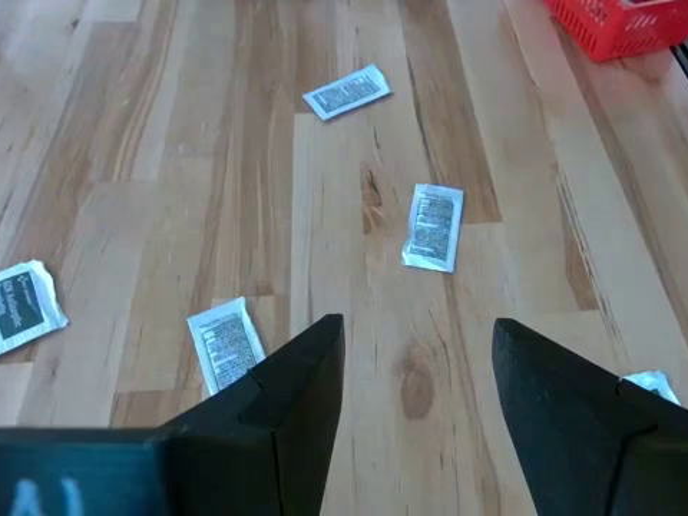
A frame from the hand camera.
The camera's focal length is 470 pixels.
**Question:** distance camera the spot at (x=422, y=192)
**Answer:** 0.299 m

**Question:** distance camera the spot at (x=112, y=245)
**Answer:** 0.289 m

**Question:** distance camera the spot at (x=400, y=390)
**Answer:** 0.235 m

